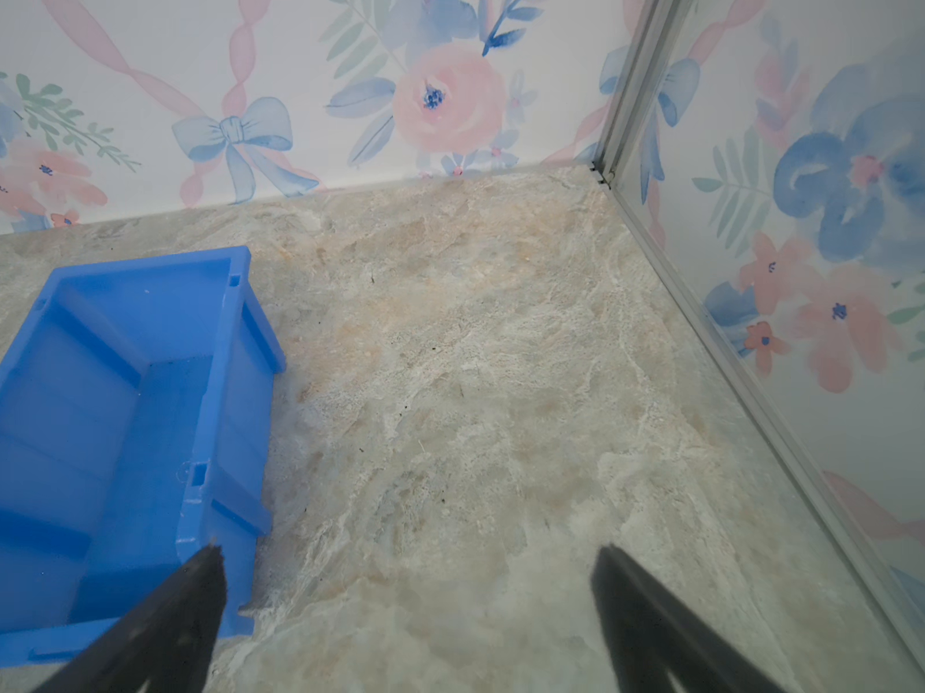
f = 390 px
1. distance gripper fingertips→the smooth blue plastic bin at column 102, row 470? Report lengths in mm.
337 millimeters.
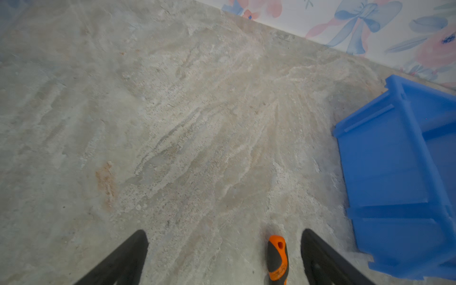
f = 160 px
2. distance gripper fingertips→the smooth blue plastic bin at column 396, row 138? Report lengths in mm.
258 millimeters.
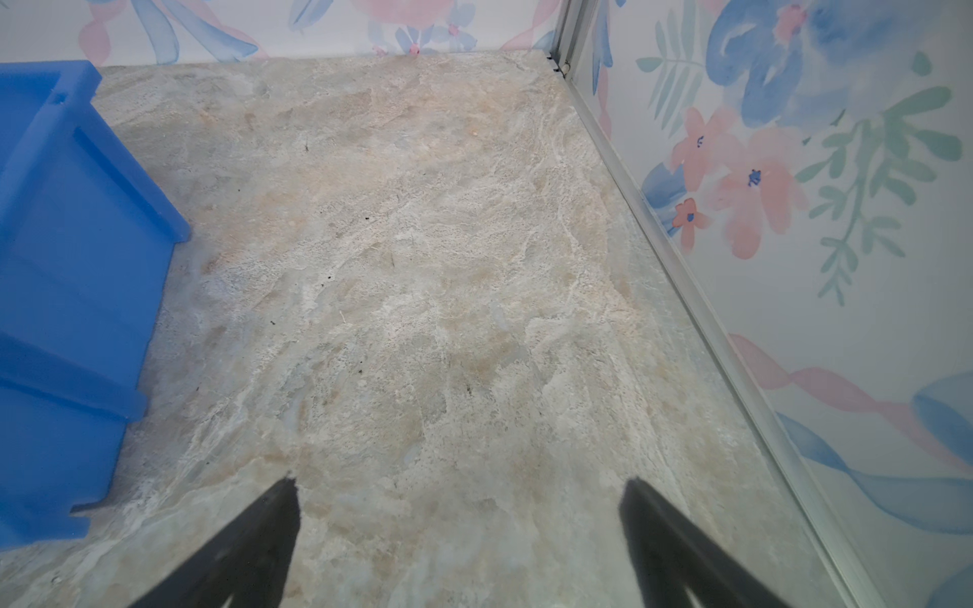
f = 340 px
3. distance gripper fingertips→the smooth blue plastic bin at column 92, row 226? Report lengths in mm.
262 millimeters.
